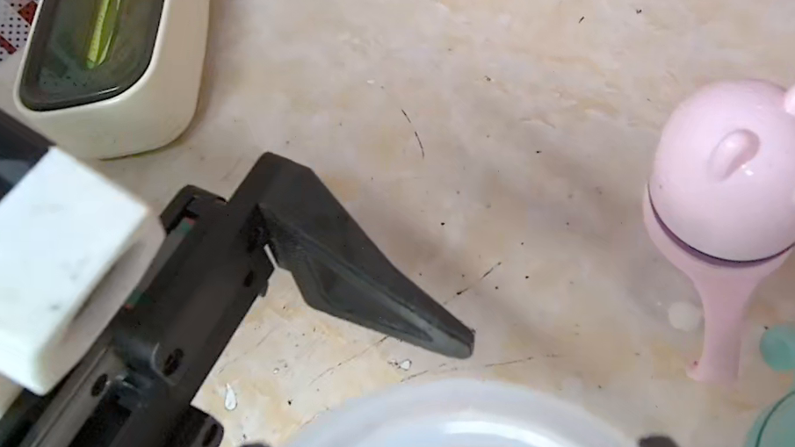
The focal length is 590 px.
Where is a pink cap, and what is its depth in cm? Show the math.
Pixel: (737, 183)
Opposite edges: (737, 82), (739, 261)
Span in pixels = √((739 − 737)² + (261 − 82)²) = 179 px
Actual span ≈ 7.0 cm
Distance from the camera = focal length × actual span ÷ span in pixels = 590 × 7.0 ÷ 179 = 23.1 cm
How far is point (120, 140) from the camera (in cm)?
47.2
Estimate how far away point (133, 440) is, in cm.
16.6
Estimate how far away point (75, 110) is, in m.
0.441
